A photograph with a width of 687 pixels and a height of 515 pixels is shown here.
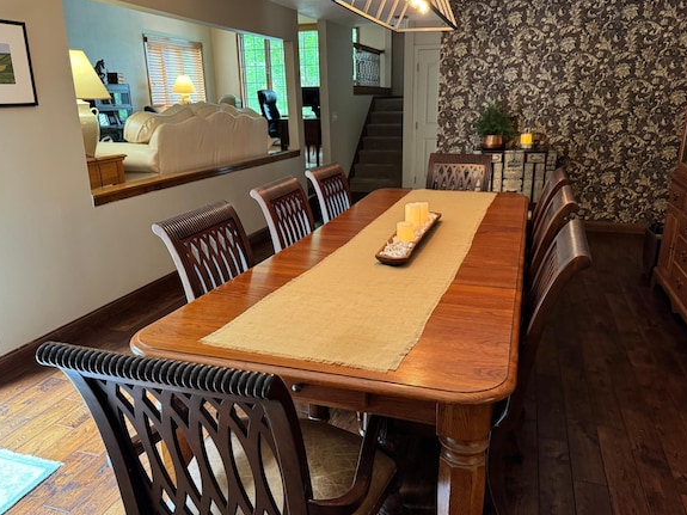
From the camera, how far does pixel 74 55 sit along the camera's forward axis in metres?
3.54

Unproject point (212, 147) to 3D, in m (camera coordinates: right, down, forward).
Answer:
(-1.12, -0.93, 4.54)

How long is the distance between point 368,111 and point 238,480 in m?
7.95

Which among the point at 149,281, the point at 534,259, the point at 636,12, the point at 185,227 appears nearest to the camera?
the point at 185,227

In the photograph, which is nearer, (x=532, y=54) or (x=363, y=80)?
(x=532, y=54)

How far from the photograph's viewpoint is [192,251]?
1.91 metres

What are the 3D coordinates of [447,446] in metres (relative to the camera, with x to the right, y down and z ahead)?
(0.24, 0.44, 1.23)

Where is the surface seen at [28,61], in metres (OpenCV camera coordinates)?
(-1.62, -1.01, 2.76)

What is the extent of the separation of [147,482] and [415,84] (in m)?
5.91

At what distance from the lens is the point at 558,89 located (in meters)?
5.43

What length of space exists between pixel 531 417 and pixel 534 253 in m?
0.74

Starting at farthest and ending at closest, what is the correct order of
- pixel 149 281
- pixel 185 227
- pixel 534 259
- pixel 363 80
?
pixel 363 80 → pixel 149 281 → pixel 534 259 → pixel 185 227

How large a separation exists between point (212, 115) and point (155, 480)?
149 inches

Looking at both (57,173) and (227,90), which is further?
(227,90)

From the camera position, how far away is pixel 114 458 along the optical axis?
3.57 feet

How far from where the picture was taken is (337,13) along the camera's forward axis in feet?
20.0

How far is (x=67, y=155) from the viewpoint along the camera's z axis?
9.99 ft

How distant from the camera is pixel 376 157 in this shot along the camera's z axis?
7.89 meters

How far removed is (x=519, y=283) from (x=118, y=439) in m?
1.29

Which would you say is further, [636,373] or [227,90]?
[227,90]

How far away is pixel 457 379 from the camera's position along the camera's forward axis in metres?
1.17

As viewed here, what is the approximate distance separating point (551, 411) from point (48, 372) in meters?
2.55

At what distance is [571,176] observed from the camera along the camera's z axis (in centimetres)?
558
